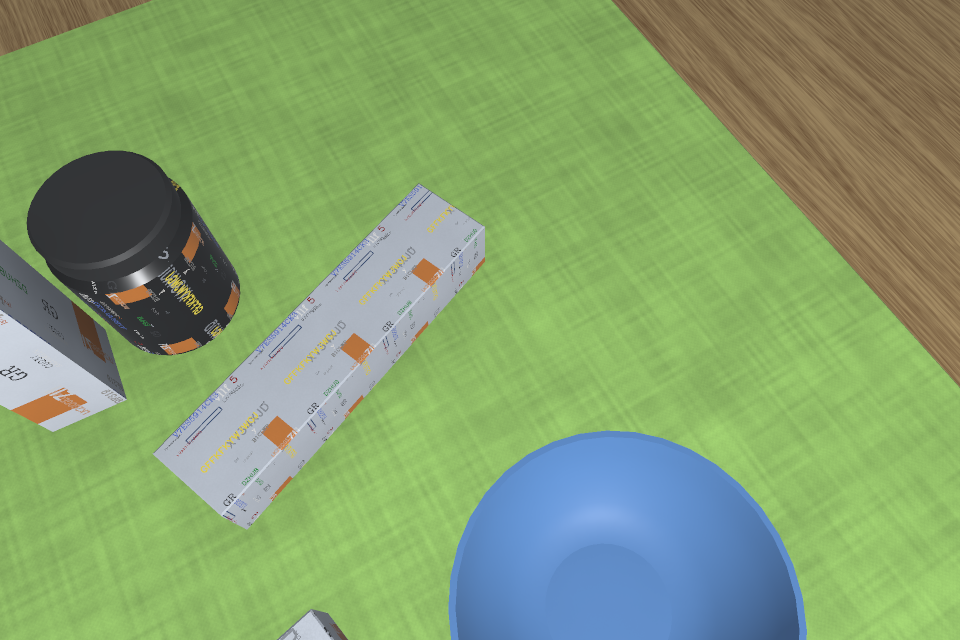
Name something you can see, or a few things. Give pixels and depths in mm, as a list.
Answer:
- jar (134,251): 315 mm

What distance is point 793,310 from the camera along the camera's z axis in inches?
16.16

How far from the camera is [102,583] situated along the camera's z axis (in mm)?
350

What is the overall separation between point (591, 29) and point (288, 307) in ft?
0.95

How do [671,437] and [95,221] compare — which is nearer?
[95,221]

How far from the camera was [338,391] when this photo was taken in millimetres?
353

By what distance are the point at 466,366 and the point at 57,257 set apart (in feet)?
0.67

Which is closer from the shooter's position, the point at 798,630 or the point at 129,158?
the point at 798,630

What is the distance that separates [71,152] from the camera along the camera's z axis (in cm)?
46.1

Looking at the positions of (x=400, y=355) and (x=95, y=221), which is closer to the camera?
(x=95, y=221)

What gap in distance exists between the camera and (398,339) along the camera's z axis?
14.96 inches

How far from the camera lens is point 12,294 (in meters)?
0.30

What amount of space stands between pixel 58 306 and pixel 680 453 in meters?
0.31

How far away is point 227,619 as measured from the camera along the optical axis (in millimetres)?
342

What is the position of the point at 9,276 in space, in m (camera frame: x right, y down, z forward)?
(-0.205, -0.019, 0.310)

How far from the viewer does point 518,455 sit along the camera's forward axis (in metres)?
0.38

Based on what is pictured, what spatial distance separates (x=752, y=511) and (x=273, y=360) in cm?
23.6

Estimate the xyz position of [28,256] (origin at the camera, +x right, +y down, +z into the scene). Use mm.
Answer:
(-272, -38, 428)
